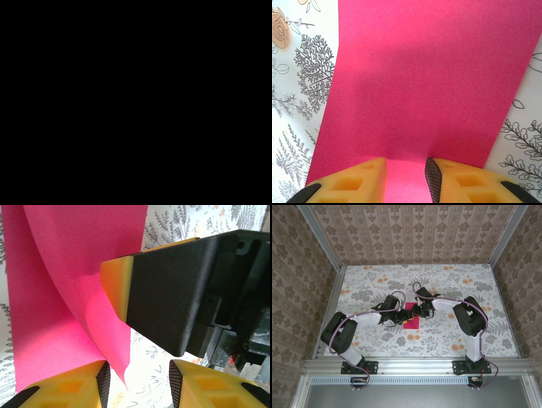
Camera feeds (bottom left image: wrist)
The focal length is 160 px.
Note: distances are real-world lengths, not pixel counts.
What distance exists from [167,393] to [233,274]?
269mm

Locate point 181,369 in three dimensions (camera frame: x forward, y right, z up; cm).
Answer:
(7.4, 2.1, -2.9)

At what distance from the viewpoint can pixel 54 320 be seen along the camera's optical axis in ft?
0.347

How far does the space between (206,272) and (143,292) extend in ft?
0.097

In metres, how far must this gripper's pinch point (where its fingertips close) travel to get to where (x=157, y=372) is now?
0.159

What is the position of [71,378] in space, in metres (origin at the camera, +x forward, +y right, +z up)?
(0.070, -0.028, -0.030)

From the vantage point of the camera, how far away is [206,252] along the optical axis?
6.6 centimetres

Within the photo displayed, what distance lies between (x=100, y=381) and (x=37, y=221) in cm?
8.6

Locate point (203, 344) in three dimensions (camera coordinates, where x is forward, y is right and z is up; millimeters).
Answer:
(85, 35, -19)

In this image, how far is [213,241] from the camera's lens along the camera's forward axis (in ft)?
0.213

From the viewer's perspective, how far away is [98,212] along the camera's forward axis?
0.108m

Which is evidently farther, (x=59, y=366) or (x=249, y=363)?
(x=59, y=366)

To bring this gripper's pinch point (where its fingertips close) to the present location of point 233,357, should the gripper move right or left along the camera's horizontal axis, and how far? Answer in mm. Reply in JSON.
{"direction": "right", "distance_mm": 50}

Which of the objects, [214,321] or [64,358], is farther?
[64,358]

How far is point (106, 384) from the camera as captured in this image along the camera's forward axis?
0.083 m

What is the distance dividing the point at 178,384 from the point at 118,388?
0.121m

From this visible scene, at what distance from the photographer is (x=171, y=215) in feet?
0.544

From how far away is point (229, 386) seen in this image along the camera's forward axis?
0.061 metres

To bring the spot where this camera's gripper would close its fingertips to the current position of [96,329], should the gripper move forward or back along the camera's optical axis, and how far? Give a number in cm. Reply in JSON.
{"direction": "forward", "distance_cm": 4.0}

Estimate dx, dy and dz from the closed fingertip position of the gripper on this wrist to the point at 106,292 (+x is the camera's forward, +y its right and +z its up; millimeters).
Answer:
(8, -20, 43)

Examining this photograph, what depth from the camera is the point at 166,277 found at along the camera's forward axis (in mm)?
74

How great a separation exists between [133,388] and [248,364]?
0.154 m

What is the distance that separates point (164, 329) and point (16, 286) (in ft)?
0.265

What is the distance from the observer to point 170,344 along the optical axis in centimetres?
8.4
